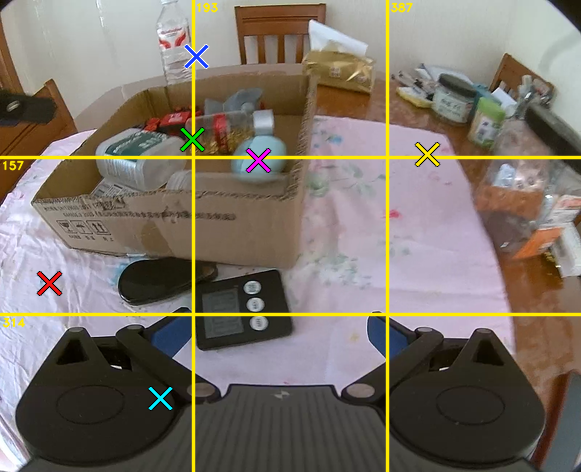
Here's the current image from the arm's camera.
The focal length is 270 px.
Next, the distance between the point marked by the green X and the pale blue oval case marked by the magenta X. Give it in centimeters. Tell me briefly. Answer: About 8.3 centimeters.
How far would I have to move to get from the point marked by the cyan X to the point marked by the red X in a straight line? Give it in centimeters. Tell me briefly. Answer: 27.1 centimeters
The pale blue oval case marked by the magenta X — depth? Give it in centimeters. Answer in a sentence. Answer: It's about 23.0 centimeters away.
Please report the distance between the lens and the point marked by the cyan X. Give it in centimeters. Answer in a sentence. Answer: It's roughly 4.9 centimeters from the lens.
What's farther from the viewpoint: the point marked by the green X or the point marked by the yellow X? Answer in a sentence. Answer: The point marked by the yellow X is the more distant one.
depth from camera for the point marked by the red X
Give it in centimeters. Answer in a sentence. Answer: The point marked by the red X sits about 20.8 centimeters away.
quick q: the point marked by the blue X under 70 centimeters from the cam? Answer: No.
